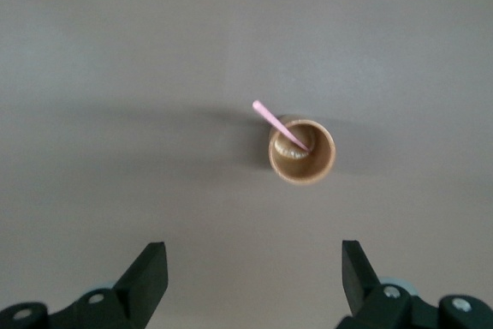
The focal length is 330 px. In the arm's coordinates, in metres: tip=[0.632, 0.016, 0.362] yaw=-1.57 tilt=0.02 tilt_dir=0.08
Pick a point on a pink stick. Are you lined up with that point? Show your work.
Pink stick: pixel (259, 108)
Going straight down, the gripper lands at: (267, 144)
Error right in the image ~ -0.008 m
Error up in the image ~ 0.060 m
Image right, in the arm's axes = (cos(yaw), sin(yaw)) = (cos(-1.57), sin(-1.57)) = (0.001, -1.000)
Image up, in the arm's axes = (-sin(yaw), cos(yaw)) = (1.000, 0.001)
Move = error right * image right + error up * image up = -0.008 * (0.001, -1.000) + 0.060 * (1.000, 0.001) = (0.060, 0.008) m
Target = tip + move = (0.632, 0.016) + (0.060, 0.008) = (0.692, 0.024) m
Length of the move = sqrt(0.060**2 + 0.008**2) = 0.061 m
Lined up (within 0.02 m)? 0.061 >= 0.02, so no
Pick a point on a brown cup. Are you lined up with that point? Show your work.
Brown cup: pixel (297, 166)
Going straight down, the gripper lands at: (267, 144)
Error right in the image ~ 0.044 m
Error up in the image ~ -0.026 m
Image right, in the arm's axes = (cos(yaw), sin(yaw)) = (cos(-1.57), sin(-1.57)) = (0.001, -1.000)
Image up, in the arm's axes = (-sin(yaw), cos(yaw)) = (1.000, 0.001)
Move = error right * image right + error up * image up = 0.044 * (0.001, -1.000) + (-0.026) * (1.000, 0.001) = (-0.026, -0.044) m
Target = tip + move = (0.632, 0.016) + (-0.026, -0.044) = (0.606, -0.028) m
Length of the move = sqrt((-0.026)**2 + (-0.044)**2) = 0.051 m
Lined up (within 0.02 m)? 0.051 >= 0.02, so no
